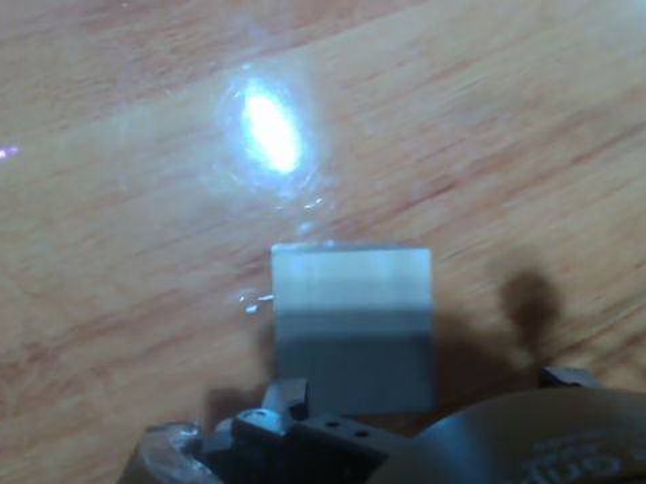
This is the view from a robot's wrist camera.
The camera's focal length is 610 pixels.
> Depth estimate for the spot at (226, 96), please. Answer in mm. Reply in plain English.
The spot at (226, 96) sits about 274 mm away.
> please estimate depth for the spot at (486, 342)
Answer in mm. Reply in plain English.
288 mm, roughly.
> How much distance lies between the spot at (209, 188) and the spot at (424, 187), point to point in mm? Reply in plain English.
Looks like 99 mm.
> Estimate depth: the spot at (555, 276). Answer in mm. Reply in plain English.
It's roughly 290 mm from the lens.
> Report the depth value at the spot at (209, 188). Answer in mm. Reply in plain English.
Around 274 mm.
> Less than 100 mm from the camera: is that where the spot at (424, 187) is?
No
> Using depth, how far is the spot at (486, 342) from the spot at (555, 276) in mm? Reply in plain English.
That's roughly 45 mm.
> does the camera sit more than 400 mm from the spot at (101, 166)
No
